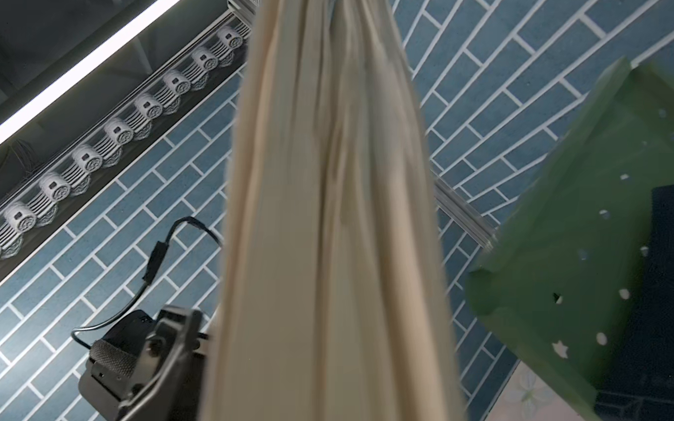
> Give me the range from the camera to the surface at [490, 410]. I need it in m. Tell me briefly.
Around 0.627 metres.
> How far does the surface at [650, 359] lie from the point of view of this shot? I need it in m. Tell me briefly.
About 0.156 metres from the camera.
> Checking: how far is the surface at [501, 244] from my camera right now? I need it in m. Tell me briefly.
Roughly 0.178 metres.
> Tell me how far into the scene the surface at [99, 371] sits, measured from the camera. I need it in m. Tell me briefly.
Looks like 0.204 metres.
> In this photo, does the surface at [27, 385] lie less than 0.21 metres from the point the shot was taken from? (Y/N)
N.
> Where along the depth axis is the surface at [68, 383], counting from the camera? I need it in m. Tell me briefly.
Depth: 0.513 metres.
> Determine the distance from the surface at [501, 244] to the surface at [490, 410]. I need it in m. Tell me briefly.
About 0.599 metres, straight-line.
